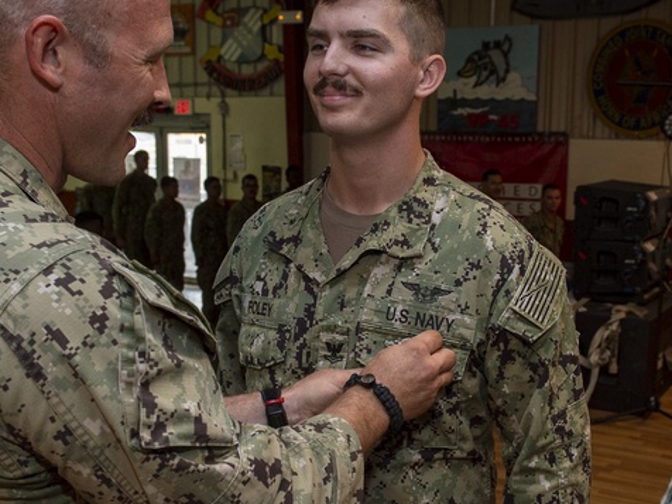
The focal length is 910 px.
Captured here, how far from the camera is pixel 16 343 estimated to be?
42.3 inches

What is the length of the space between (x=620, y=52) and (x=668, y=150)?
44.1 inches

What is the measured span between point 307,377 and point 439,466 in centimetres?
32

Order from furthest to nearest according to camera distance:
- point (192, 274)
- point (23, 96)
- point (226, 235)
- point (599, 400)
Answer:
point (192, 274) > point (226, 235) > point (599, 400) > point (23, 96)

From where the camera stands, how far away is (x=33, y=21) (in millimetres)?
1245

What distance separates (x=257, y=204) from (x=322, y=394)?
8.28 meters

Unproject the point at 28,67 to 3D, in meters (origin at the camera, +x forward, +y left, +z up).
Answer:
(1.27, 0.41, 0.25)

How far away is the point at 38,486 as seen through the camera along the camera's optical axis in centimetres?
116

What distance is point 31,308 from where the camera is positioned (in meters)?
1.08

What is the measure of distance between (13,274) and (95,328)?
114 millimetres

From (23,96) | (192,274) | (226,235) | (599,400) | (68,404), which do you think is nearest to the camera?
(68,404)

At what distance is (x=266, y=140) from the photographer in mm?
11648

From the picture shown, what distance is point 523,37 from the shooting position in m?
9.93

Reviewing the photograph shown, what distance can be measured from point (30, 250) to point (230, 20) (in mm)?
11042

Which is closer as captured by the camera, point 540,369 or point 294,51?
point 540,369

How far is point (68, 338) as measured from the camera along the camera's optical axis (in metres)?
1.08

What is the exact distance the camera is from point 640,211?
19.4 feet

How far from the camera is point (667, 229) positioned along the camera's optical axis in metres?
6.32

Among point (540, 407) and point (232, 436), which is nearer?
point (232, 436)

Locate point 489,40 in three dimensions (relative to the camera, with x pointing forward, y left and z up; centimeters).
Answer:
(1013, -169, 232)

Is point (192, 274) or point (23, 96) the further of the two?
point (192, 274)

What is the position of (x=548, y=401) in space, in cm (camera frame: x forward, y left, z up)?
(172, -41, -29)

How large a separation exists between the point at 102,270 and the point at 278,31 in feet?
34.3
